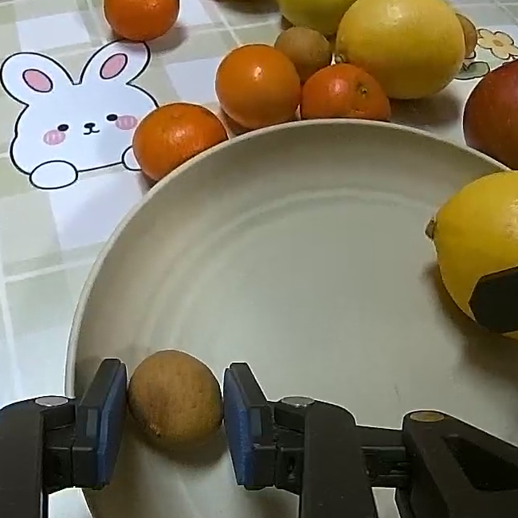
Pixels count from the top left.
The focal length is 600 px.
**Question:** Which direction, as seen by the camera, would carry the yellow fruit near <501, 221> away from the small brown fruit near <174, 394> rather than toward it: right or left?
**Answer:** right

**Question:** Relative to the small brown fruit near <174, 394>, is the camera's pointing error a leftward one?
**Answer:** no

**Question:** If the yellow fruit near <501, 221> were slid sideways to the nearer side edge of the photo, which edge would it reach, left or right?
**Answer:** right

